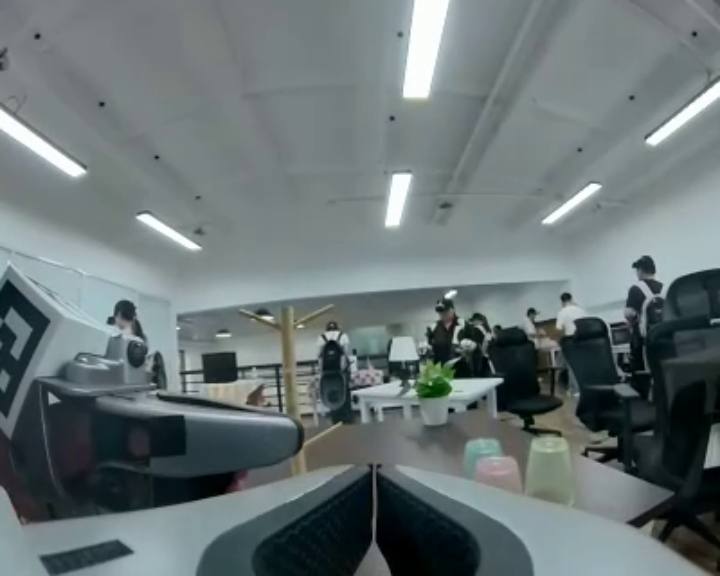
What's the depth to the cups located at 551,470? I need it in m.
0.28m
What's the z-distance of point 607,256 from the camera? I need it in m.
3.80m
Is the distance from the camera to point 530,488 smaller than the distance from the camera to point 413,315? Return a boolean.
true
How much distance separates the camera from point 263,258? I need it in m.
5.04m
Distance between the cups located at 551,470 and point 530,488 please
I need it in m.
0.04m
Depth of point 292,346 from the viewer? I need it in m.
0.40m
